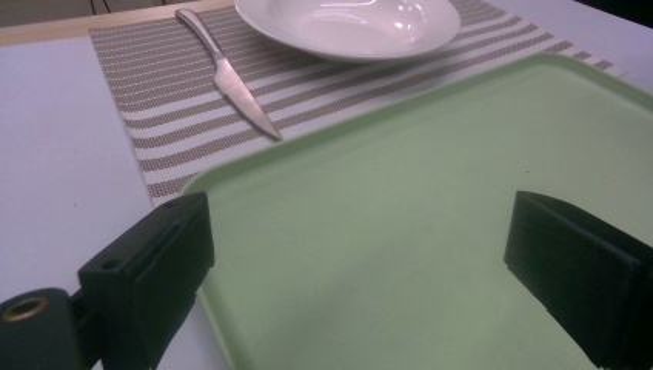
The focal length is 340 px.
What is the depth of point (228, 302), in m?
0.153
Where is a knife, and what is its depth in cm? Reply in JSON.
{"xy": [231, 82], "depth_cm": 26.8}
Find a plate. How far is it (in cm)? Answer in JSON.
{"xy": [347, 26], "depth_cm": 34.1}
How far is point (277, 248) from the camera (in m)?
0.173
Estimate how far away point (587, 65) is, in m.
0.310
